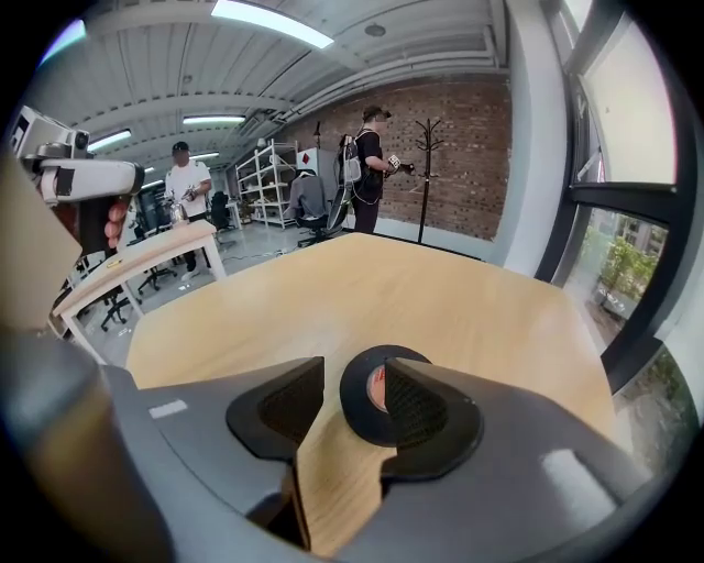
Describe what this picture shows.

A gripper's two jaws reach toward a round black object on a pale wooden table, with two people, shelves and a coat rack in the room beyond.

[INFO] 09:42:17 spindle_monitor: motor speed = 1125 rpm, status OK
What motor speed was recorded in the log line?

The log line gives a motor speed of 1125 rpm.

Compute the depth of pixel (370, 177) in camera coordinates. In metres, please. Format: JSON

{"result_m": 1.32}

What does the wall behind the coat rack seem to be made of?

Reddish-brown brick

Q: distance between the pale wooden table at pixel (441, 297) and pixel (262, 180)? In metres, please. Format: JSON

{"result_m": 5.19}

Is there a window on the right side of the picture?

Yes, there is a dark-framed window on the right.

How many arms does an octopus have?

Eight arms

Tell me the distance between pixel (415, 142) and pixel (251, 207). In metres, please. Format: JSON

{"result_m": 5.26}

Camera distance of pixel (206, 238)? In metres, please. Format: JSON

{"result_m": 0.67}

